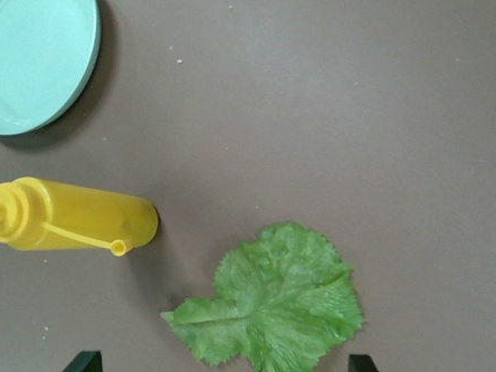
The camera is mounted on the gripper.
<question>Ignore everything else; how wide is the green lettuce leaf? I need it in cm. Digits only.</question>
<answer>14.0</answer>
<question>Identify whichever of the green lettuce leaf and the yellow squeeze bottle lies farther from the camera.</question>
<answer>green lettuce leaf</answer>
